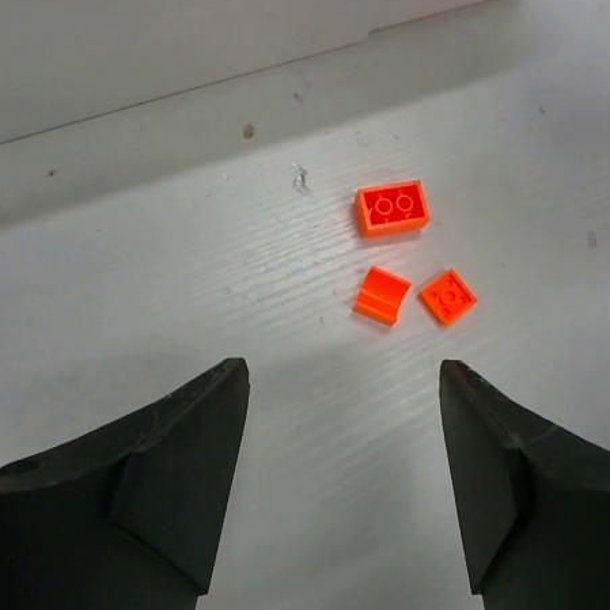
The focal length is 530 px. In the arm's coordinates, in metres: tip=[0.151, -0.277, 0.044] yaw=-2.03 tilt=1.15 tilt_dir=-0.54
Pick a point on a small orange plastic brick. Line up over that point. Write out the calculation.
Small orange plastic brick: at (382, 292)
Where the gripper would land: (335, 387)
Error right in the picture ≈ 0.016 m
Error up in the picture ≈ 0.033 m
Picture right, in the arm's axes = (cos(yaw), sin(yaw)) = (cos(-2.03), sin(-2.03)) = (-0.443, -0.896)
Picture up, in the arm's axes = (-sin(yaw), cos(yaw)) = (0.896, -0.443)
Move = error right * picture right + error up * picture up = 0.016 * (-0.443, -0.896) + 0.033 * (0.896, -0.443) = (0.022, -0.029) m
Target = tip + move = (0.151, -0.277) + (0.022, -0.029) = (0.173, -0.306) m
Length of the move = sqrt(0.022^2 + (-0.029)^2) = 0.036 m
Already lined up (within 0.02 m)? 0.036 >= 0.02, so no
